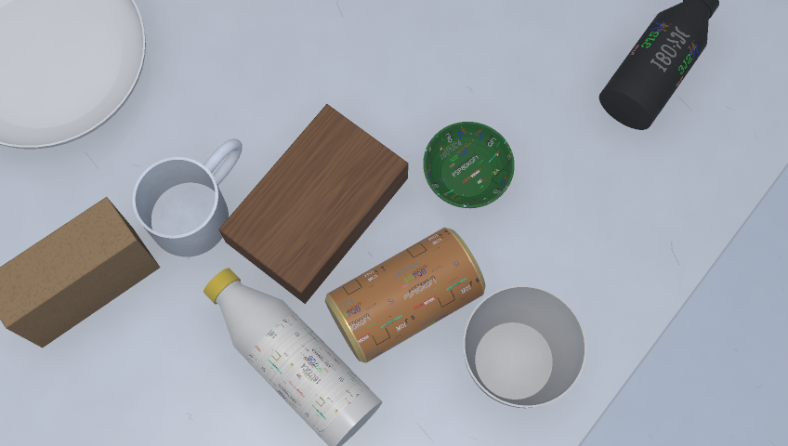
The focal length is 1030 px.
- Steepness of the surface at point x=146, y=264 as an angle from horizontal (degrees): 90 deg
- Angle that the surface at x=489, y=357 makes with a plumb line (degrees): 90 deg
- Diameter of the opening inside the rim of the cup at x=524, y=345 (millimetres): 93 mm
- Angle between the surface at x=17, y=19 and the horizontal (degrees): 0 deg
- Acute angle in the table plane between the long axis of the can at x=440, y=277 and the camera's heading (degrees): 59 deg
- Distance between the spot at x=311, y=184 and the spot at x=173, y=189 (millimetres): 134 mm
